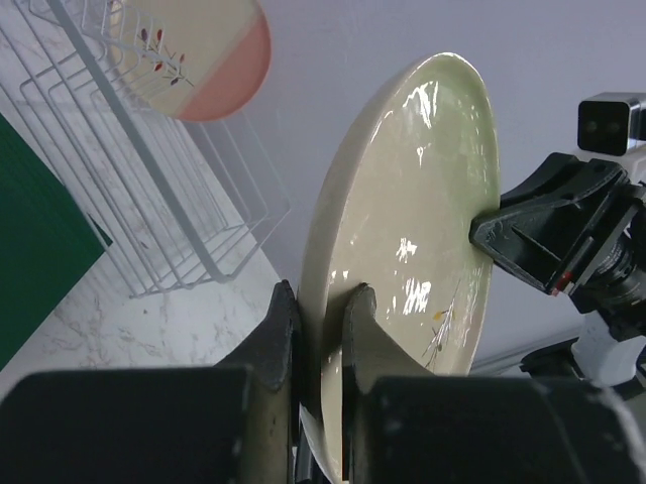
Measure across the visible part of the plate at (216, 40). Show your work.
True size ≈ 20.8 cm
Edge pixels: (113, 61), (270, 61)
Size in pixels = 270 - 113 = 157 px
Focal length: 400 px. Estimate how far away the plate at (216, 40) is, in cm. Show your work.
Depth = focal length * true size / size in pixels = 400 * 20.8 / 157 = 53.0 cm
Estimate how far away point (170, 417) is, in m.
0.032
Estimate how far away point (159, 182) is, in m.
0.322
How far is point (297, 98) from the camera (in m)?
0.703
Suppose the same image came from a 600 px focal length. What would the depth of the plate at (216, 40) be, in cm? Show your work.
Depth = focal length * true size / size in pixels = 600 * 20.8 / 157 = 79.5 cm
